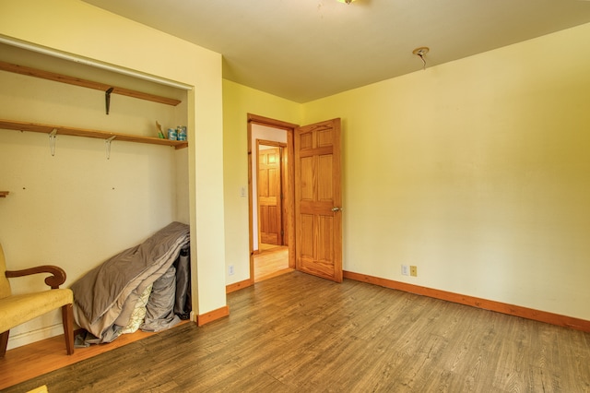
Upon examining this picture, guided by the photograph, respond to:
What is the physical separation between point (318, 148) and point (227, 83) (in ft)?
4.77

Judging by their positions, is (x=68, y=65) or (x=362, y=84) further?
(x=362, y=84)

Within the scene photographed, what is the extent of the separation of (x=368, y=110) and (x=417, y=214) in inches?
58.2

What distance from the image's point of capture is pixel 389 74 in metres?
3.21

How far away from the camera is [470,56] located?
2777mm

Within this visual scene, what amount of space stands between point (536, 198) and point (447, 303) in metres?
1.35

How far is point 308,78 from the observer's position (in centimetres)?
330

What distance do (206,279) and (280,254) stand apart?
106 inches

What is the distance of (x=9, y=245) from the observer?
210 cm

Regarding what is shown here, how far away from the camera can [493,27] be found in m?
2.26

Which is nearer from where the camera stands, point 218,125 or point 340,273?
point 218,125

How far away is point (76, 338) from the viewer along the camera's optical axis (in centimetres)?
223

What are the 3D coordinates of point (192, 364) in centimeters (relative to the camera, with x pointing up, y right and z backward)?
(-122, -74, -195)

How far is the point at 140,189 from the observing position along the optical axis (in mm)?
2779

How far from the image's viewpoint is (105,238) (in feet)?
8.35

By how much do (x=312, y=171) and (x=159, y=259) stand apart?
2280 millimetres

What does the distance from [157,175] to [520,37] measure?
12.3 feet

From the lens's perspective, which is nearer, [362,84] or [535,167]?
[535,167]

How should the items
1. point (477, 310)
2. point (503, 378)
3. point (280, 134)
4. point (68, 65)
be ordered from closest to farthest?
point (503, 378), point (68, 65), point (477, 310), point (280, 134)

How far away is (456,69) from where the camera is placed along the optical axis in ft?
9.43

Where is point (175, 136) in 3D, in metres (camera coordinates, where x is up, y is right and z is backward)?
(0.60, -1.18, -2.67)

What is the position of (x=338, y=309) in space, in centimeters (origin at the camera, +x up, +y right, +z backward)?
(-118, 46, -282)

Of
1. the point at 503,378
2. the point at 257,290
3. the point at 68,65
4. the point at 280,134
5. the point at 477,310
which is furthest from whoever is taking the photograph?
the point at 280,134
